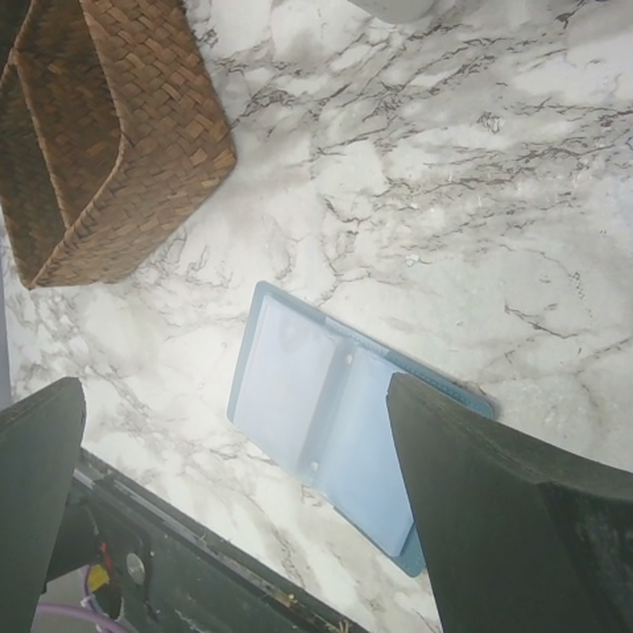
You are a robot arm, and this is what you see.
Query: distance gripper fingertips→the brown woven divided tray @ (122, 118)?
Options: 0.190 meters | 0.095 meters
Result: 0.190 meters
